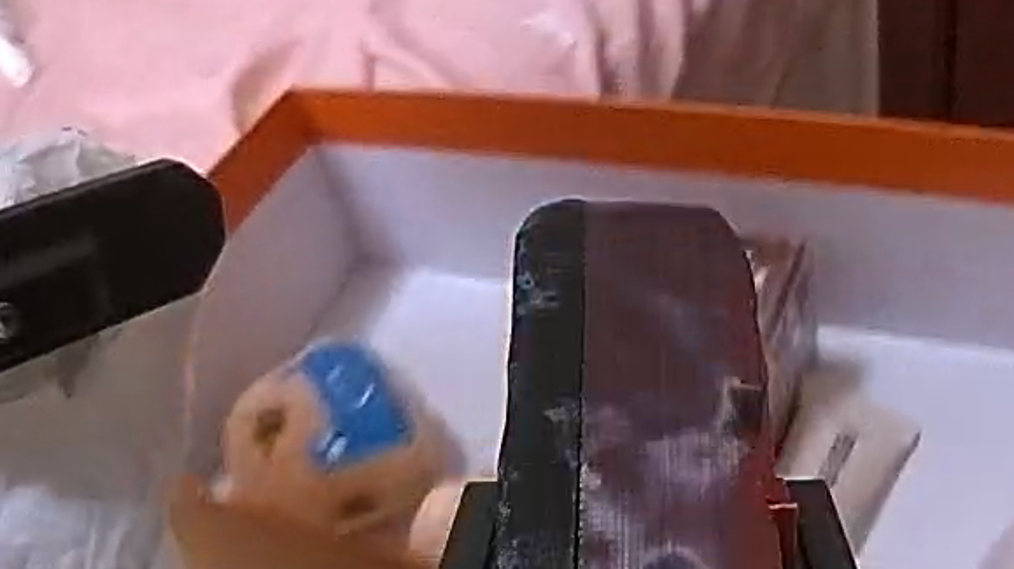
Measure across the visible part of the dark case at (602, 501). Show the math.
Physical size ≈ 2.5 cm
Endpoints: (498, 501), (769, 501)
Apparent size = 769 - 498 = 271 px
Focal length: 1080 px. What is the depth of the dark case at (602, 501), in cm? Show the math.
Depth = focal length × physical size / apparent size = 1080 × 2.5 / 271 = 10.0 cm
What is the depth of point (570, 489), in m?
0.098
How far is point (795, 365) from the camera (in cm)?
24.3
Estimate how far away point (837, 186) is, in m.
0.248
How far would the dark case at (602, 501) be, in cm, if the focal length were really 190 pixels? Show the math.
Depth = focal length × physical size / apparent size = 190 × 2.5 / 271 = 1.8 cm
